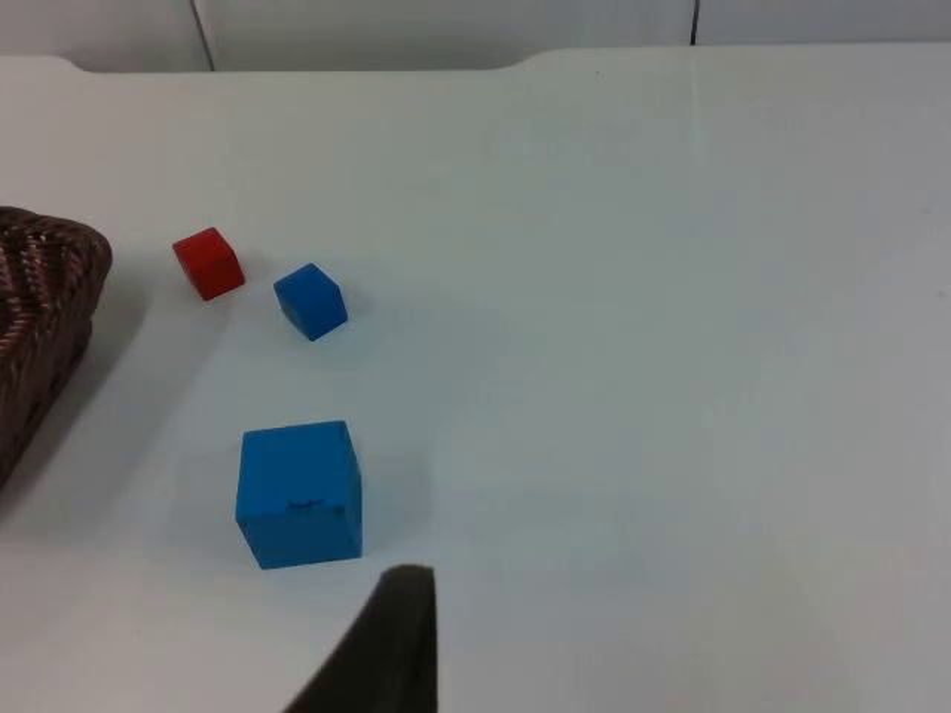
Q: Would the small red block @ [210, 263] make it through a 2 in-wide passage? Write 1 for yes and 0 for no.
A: 1
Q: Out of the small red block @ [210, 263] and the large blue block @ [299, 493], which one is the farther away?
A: the small red block
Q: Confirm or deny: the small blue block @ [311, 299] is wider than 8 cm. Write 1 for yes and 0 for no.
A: 0
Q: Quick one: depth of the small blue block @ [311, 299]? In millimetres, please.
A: 525 mm
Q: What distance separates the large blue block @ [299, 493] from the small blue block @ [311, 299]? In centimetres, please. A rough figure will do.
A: 15 cm
